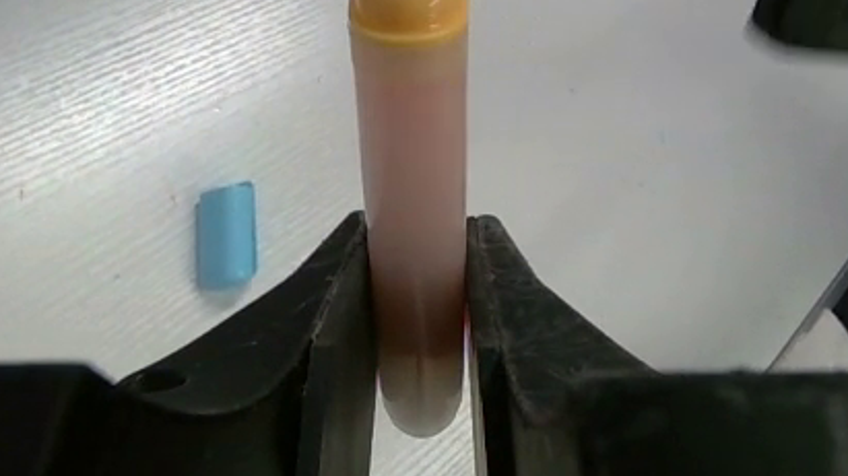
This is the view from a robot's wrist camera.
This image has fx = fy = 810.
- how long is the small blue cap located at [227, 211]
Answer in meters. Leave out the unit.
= 0.04
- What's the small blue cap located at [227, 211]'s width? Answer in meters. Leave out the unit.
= 0.02
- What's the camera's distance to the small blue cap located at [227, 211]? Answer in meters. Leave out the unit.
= 0.32
